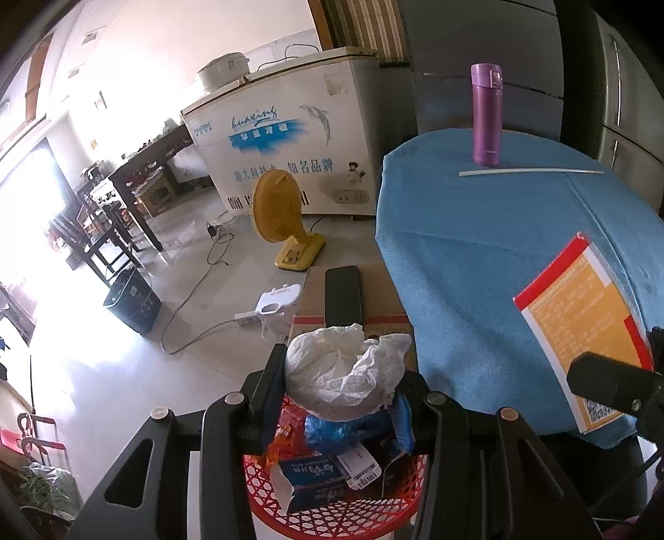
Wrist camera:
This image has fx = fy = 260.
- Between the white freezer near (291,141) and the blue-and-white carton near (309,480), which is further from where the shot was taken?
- the white freezer
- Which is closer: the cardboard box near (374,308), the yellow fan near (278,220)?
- the cardboard box
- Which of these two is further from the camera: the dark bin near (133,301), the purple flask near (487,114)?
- the dark bin
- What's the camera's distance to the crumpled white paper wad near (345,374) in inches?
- 3.6 inches
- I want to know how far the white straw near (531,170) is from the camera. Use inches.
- 15.2 inches
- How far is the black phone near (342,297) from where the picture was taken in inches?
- 19.7 inches
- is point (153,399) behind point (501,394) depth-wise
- yes
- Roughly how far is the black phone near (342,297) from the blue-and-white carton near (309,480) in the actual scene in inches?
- 13.4 inches
